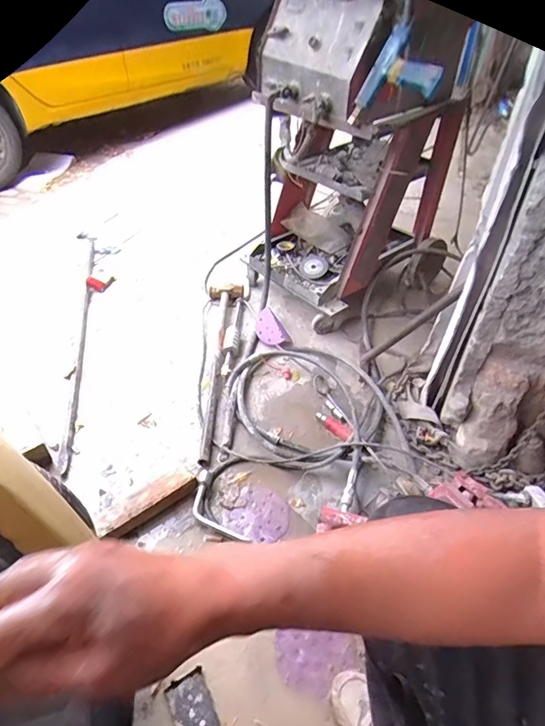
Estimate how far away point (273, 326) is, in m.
1.384
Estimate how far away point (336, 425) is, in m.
1.143
